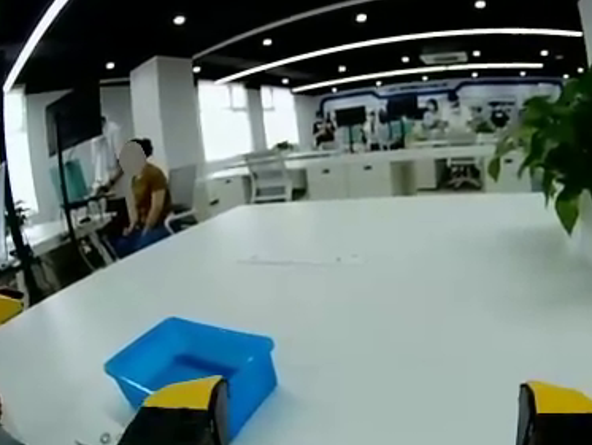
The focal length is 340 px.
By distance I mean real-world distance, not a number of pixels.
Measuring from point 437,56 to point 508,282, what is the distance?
4916 millimetres

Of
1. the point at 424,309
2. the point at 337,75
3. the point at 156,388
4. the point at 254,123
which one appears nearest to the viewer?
the point at 156,388

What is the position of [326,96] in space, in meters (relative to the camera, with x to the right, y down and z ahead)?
(0.431, -2.059, 5.215)

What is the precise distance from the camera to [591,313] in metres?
0.278

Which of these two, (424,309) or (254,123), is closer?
(424,309)

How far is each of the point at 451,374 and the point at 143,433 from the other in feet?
0.935

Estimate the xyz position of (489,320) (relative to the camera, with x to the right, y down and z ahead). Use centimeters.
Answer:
(22.8, 12.1, 34.4)

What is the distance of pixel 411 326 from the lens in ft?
1.238

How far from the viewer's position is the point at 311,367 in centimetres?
34.1

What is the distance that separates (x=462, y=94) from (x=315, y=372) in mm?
5074

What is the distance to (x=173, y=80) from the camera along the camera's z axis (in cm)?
381.2

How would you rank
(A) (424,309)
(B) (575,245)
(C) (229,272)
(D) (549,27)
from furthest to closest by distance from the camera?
(D) (549,27) > (C) (229,272) > (B) (575,245) > (A) (424,309)

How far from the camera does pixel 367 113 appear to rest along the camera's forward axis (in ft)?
16.222

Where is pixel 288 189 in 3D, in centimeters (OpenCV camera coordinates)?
(-7.7, -29.7, 309.3)

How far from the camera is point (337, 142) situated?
16.839 ft

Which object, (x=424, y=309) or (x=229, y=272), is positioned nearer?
(x=424, y=309)

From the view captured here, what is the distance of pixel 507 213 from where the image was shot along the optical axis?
2.388 ft

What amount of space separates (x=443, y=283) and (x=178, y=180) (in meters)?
2.279

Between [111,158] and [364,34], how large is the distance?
3.798 metres

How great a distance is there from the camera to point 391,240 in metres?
0.691

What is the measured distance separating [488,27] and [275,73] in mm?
3465

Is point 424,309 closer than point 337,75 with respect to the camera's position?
Yes

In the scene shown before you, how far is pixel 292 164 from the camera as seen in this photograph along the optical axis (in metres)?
3.197
